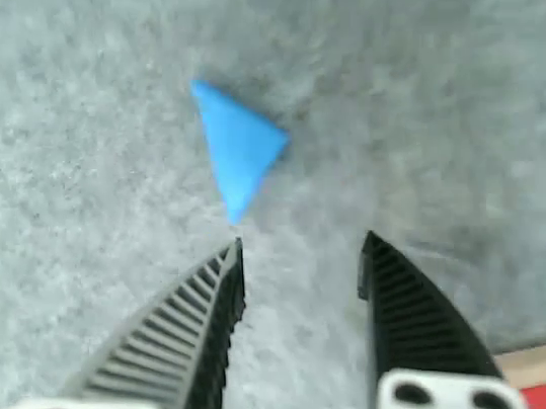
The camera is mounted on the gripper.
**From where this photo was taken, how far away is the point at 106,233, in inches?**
6.5 inches.

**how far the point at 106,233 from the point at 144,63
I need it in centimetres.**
It comes to 6.1 centimetres.

